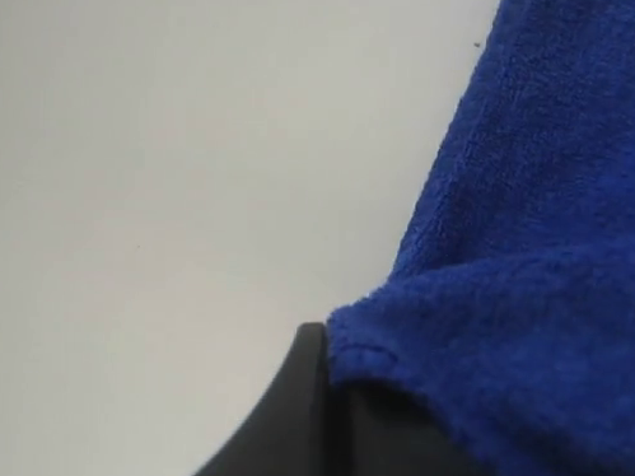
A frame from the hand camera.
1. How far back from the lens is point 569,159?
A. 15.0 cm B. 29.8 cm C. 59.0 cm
A. 15.0 cm
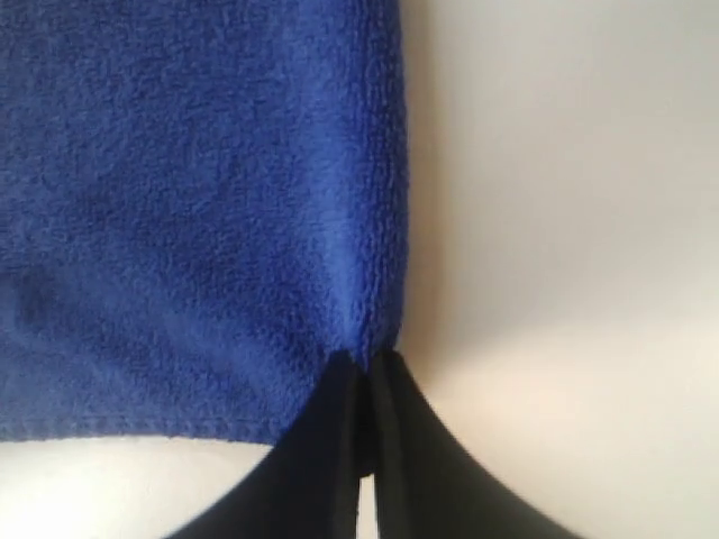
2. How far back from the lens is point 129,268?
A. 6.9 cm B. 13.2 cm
B. 13.2 cm
